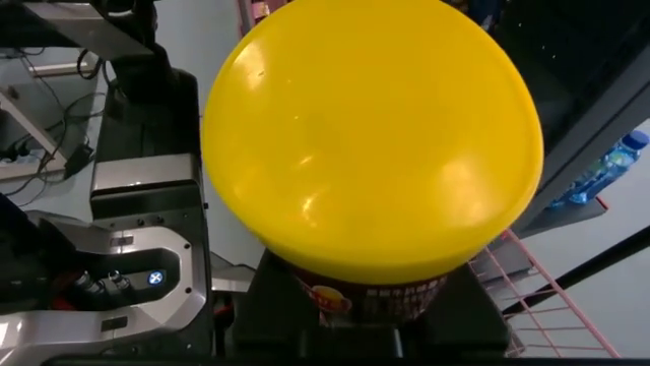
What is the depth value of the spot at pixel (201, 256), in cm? 42.5 centimetres
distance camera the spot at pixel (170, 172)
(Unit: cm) 47.0 centimetres
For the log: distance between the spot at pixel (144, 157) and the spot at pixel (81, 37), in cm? 17.4 centimetres
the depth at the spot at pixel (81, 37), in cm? 44.0 centimetres
